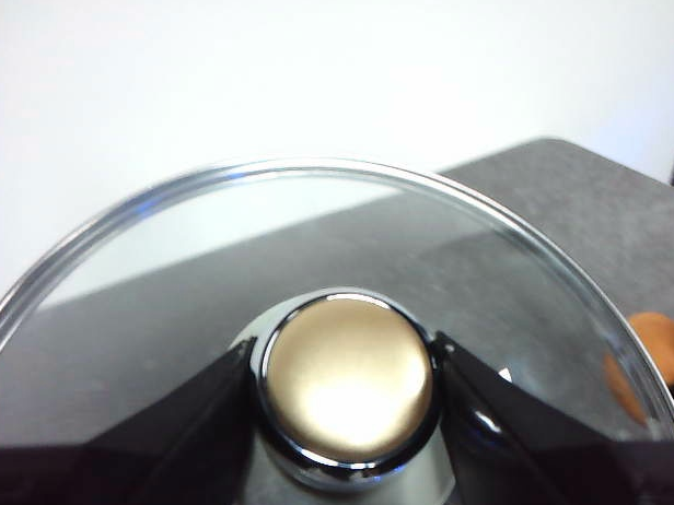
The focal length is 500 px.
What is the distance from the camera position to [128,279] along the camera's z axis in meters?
0.782

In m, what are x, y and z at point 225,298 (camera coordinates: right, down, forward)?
(-0.164, 0.069, 0.738)

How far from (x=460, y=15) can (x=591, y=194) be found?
0.415 m

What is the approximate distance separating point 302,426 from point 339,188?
840mm

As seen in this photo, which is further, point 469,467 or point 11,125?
point 11,125

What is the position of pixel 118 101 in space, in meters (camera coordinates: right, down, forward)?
(-0.276, -0.192, 0.637)

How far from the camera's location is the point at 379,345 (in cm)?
10.5

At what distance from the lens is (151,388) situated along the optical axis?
0.610 metres

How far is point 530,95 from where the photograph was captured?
1.049 meters

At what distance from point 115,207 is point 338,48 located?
0.648m

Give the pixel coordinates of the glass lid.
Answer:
[316,238]

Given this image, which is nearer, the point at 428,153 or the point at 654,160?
the point at 428,153

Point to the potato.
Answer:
(660, 353)

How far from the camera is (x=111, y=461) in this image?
0.204 ft

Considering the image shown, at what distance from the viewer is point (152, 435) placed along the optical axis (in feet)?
0.270

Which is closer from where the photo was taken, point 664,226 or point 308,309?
point 308,309

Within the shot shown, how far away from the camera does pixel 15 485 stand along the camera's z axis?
53 millimetres

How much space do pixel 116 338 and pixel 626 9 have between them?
3.883 feet

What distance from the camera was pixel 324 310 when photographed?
11.1cm
